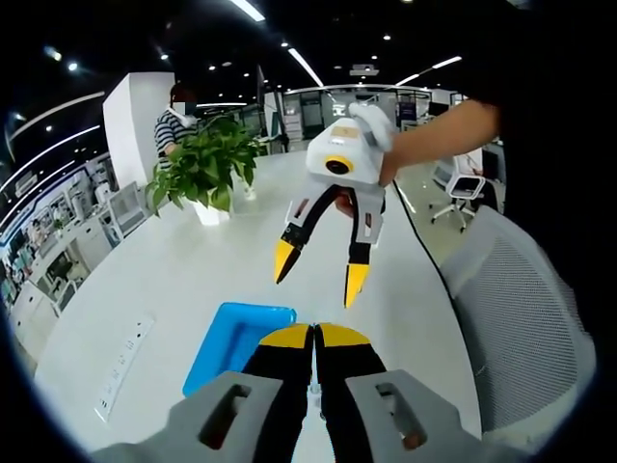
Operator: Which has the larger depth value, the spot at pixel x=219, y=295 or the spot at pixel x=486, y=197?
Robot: The spot at pixel x=486, y=197
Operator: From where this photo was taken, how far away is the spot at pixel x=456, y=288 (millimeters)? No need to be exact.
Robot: Approx. 305 millimeters
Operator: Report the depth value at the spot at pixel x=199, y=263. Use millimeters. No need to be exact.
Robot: Approx. 461 millimeters
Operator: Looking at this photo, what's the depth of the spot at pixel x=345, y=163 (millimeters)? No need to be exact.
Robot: Approx. 172 millimeters
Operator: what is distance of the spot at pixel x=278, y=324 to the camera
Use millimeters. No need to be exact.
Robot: Approx. 284 millimeters
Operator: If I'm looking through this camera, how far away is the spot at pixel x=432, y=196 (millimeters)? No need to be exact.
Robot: Approx. 2356 millimeters
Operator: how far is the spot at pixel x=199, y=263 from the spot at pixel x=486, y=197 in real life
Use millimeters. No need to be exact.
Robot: Approx. 2278 millimeters
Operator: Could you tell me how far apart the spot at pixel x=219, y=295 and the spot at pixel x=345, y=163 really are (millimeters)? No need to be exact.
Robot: Approx. 347 millimeters
